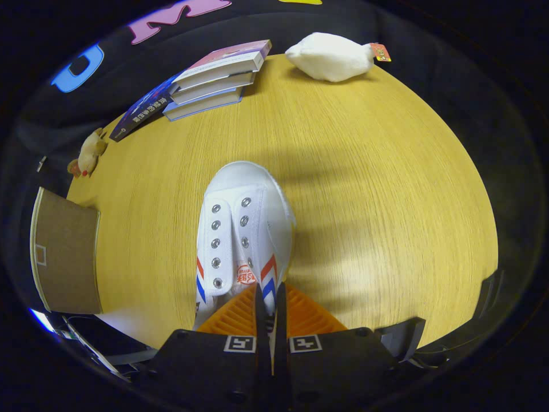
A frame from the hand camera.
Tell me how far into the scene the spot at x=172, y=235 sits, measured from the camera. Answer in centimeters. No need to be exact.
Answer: 22
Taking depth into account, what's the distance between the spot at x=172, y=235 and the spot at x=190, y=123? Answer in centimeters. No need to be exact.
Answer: 24
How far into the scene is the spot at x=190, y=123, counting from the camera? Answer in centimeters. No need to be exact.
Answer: 30
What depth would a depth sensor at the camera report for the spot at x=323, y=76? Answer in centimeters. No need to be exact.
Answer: 25
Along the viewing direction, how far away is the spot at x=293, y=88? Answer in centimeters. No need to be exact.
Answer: 28
